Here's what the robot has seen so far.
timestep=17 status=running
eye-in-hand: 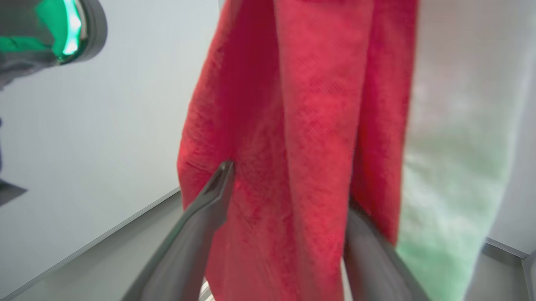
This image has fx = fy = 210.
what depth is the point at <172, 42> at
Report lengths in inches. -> Estimated at 20.1 inches.
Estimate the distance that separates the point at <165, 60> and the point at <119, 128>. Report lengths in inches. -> They're about 8.0 inches apart.
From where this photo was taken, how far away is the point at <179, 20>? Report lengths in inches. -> 20.0 inches, roughly.
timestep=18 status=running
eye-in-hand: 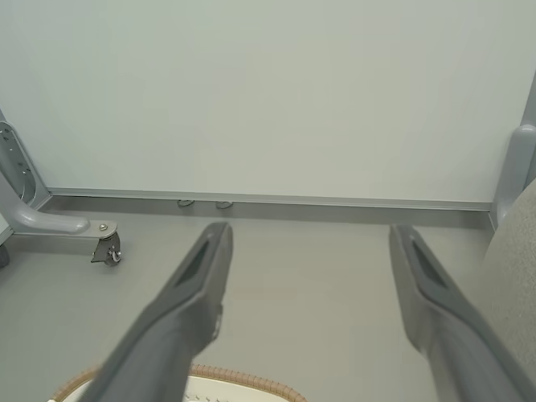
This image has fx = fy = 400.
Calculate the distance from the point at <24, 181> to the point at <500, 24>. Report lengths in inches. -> I'd say 38.7 inches.
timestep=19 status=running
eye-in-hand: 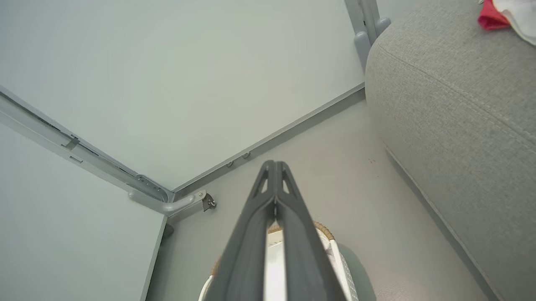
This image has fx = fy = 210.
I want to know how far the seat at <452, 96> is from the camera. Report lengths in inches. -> The seat at <452, 96> sits about 8.5 inches away.
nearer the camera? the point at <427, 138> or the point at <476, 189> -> The point at <476, 189> sits closer.
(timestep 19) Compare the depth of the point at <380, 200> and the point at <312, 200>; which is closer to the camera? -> The point at <380, 200>.
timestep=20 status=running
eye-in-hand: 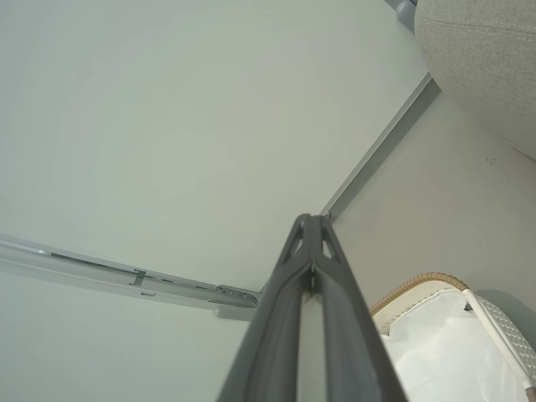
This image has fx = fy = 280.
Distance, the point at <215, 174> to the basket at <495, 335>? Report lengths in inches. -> Straight line: 27.1 inches.
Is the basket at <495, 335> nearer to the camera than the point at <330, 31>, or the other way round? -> The basket at <495, 335> is closest.
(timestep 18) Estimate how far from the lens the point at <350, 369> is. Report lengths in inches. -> 22.4 inches.
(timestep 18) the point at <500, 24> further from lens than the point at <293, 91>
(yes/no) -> No
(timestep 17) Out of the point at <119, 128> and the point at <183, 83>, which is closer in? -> The point at <119, 128> is closer.
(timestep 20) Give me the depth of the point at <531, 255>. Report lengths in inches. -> Depth: 14.7 inches.
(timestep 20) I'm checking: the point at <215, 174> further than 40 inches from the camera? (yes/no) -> No
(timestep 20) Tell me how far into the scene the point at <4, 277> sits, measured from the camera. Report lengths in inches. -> 28.6 inches or so.
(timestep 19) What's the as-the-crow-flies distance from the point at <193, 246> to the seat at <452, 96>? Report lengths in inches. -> roughly 34.6 inches
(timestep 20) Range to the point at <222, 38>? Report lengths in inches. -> 23.5 inches, roughly.
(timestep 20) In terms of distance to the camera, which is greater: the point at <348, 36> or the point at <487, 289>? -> The point at <348, 36> sits farther back.
